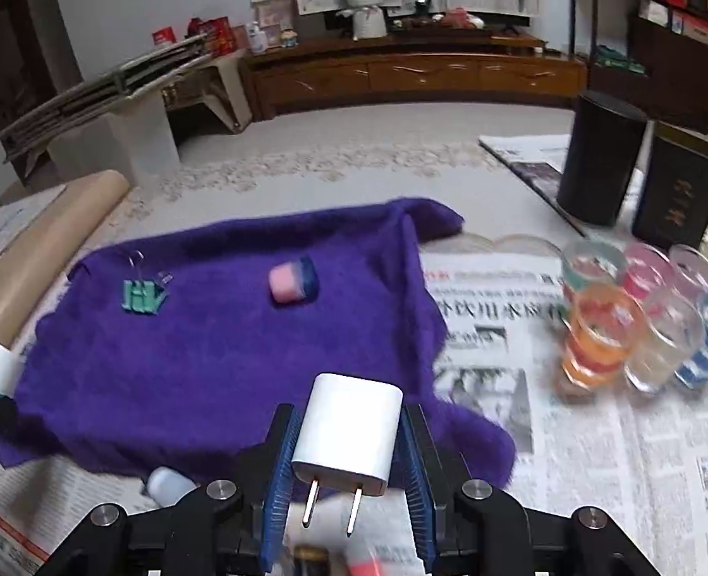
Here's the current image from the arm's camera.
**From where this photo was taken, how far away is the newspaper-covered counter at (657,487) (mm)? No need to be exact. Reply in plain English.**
The distance between the lens and the newspaper-covered counter at (657,487) is 150 mm.

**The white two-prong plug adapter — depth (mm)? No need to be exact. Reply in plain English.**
By my estimate, the white two-prong plug adapter is 98 mm from the camera.

